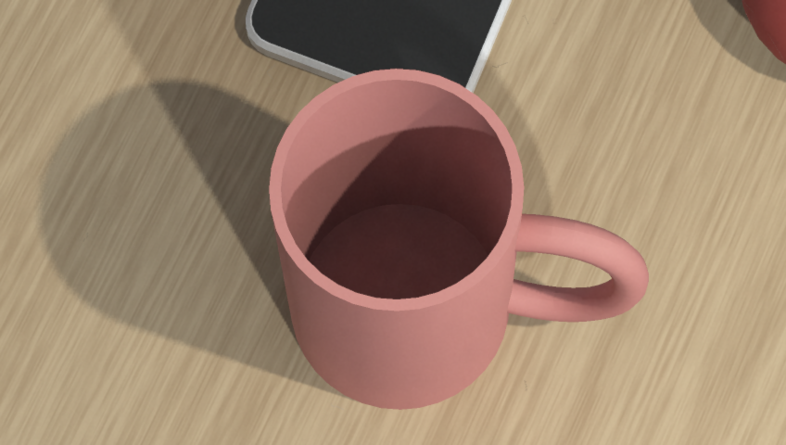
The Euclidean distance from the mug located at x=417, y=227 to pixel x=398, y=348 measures 9 centimetres.
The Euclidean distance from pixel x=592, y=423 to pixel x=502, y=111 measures 10 centimetres.
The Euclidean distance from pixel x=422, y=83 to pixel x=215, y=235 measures 12 centimetres.
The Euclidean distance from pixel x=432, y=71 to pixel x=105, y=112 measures 10 centimetres.
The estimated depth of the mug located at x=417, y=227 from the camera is 74 centimetres.
